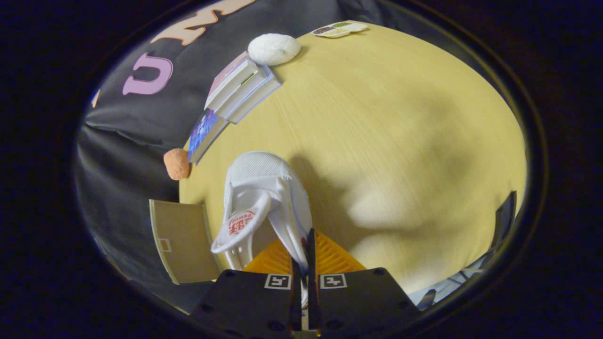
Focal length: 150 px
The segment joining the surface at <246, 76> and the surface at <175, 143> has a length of 85.6 cm.
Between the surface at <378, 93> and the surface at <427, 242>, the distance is 23.5 cm.
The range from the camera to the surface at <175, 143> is 71.9 cm.
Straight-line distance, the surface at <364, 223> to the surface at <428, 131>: 15.2 cm.
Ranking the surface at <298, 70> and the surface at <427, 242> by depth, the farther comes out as the surface at <298, 70>.
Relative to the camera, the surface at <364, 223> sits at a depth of 16.3 cm.
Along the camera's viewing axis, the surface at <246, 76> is 25.1 cm out.
